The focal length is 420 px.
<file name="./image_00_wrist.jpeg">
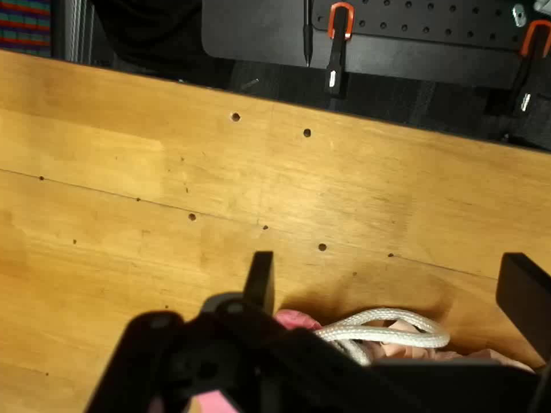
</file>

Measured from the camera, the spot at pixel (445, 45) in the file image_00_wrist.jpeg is 0.49 m away.
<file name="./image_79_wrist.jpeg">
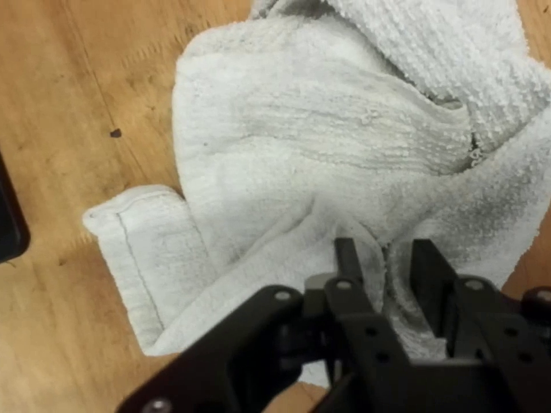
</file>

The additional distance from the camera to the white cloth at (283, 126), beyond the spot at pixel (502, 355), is 0.10 m.
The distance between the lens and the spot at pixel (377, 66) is 0.17 m.
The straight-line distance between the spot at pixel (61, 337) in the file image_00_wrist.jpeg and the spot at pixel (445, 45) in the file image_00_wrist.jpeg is 0.65 m.
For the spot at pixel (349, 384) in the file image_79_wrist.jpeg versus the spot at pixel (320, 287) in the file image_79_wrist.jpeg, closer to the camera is the spot at pixel (349, 384) in the file image_79_wrist.jpeg.
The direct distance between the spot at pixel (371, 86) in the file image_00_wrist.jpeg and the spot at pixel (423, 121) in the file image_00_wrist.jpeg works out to 0.18 m.
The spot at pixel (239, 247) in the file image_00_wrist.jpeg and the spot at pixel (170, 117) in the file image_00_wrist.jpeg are 0.17 m apart.
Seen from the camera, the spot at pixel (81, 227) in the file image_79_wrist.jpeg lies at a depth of 0.24 m.
